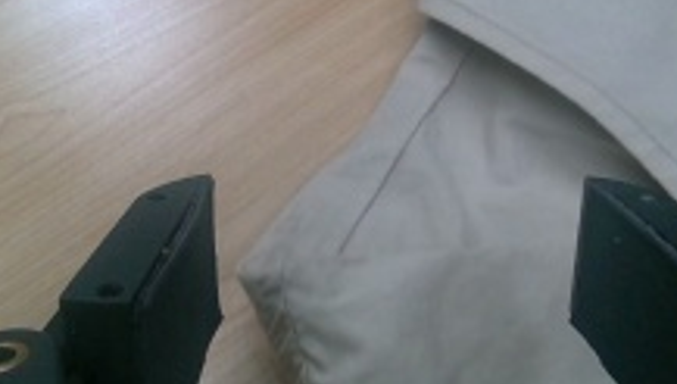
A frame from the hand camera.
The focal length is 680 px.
Which is at less depth: pixel (10, 223) or pixel (138, 229)? Answer: pixel (138, 229)
Need depth of pixel (572, 341) from the camera. Answer in centimeters. Answer: 10.1cm
Distance from camera: which is greater, pixel (276, 326) or pixel (513, 173)? Answer: pixel (513, 173)
How long would a straight line from pixel (10, 223) to pixel (572, 341) be? Answer in centimeters. Answer: 11.4cm
Which is further into the scene, pixel (335, 241) or pixel (67, 54)? Answer: pixel (67, 54)
What distance is there between pixel (513, 173) and pixel (67, 54)? Answer in centimeters. Answer: 11.5cm
